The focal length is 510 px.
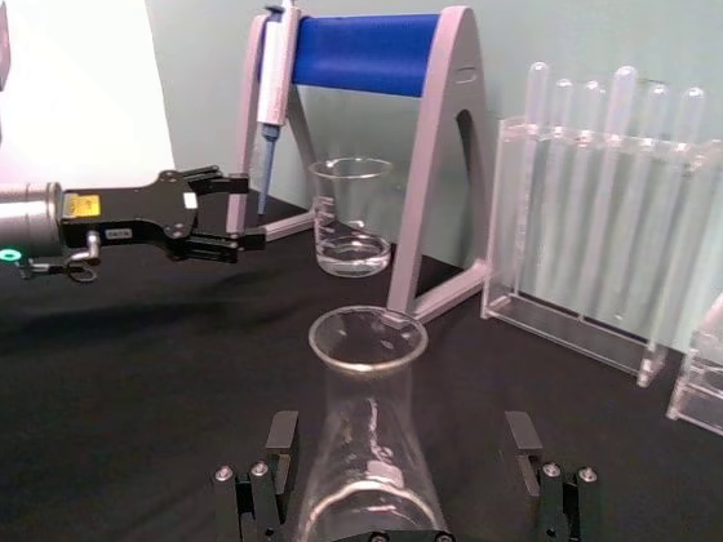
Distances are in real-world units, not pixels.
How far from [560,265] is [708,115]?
17.7 cm

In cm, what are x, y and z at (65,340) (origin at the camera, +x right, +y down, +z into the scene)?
(-27.1, 6.3, 47.2)

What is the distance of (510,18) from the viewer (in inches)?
17.88

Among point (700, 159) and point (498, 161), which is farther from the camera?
point (498, 161)

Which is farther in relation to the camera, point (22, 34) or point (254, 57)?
point (22, 34)

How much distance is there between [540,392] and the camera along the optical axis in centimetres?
38.8

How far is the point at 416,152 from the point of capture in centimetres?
42.8

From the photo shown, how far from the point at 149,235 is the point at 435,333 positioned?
25.7 cm

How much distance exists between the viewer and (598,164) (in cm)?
42.4

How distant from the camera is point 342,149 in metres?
0.70

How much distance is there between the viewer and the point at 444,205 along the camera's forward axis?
1.913ft

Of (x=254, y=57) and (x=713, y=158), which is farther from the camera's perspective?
(x=254, y=57)

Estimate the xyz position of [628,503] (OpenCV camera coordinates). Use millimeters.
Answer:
(160, 140, 298)

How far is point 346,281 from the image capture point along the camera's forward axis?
561mm

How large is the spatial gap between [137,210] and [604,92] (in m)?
0.36

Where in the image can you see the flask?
(362, 452)

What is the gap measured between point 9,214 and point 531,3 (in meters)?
0.45

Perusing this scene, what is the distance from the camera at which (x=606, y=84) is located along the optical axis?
0.41m
